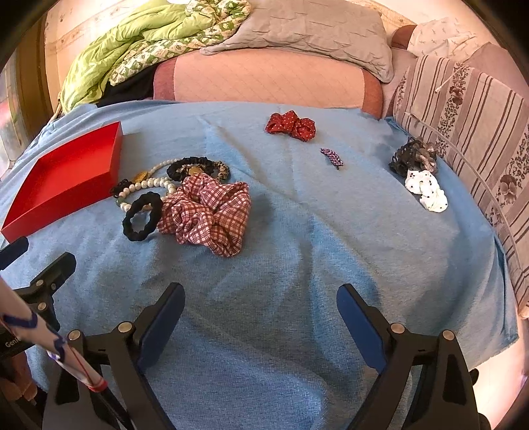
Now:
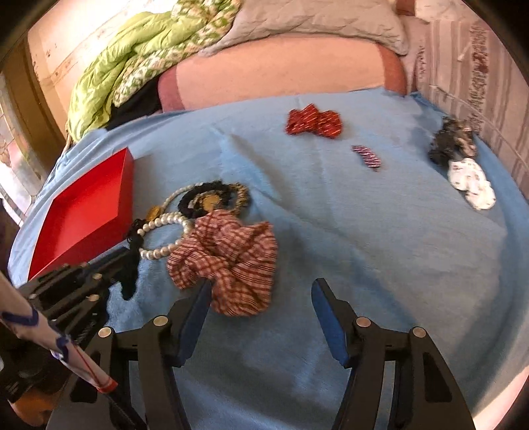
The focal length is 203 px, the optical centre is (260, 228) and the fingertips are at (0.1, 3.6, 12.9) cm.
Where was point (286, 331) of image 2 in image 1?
[254, 272]
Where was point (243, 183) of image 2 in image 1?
[224, 163]
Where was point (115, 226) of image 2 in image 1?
[101, 185]
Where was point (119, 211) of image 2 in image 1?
[110, 167]
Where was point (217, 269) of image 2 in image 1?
[201, 211]
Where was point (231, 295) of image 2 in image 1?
[210, 233]
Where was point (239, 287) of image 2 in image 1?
[217, 229]
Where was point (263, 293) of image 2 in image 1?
[236, 237]
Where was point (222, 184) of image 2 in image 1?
[207, 159]
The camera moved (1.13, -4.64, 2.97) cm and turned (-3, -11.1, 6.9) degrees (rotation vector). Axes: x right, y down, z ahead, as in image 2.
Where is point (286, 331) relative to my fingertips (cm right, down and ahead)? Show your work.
Same point in image 1: (254, 272)
Lens distortion: too large to triangulate
Depth ≈ 12.9 cm
Right of the camera ≈ 1.8 cm
Down from the camera ≈ 7.3 cm
Offset = (right, down, depth) - fingertips = (1.8, 7.3, 12.9) - (0.1, 3.6, 12.9) = (1.7, 3.7, 0.0) cm
Would closing now pinch that exact spot? no
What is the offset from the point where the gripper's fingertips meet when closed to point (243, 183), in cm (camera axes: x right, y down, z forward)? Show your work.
Same point in image 1: (224, 163)
Lens distortion: too large to triangulate
Depth ≈ 23.8 cm
Right of the camera = (x - centre x) * depth / focal length = (243 - 260) * 23.8 / 203 = -2.0 cm
Down from the camera = (y - centre y) * depth / focal length = (183 - 228) * 23.8 / 203 = -5.3 cm
Offset = (right, down, depth) - fingertips = (-2.0, -5.3, 23.8) - (0.1, 3.6, 12.9) = (-2.1, -8.9, 10.9) cm
Would closing now pinch that exact spot? no
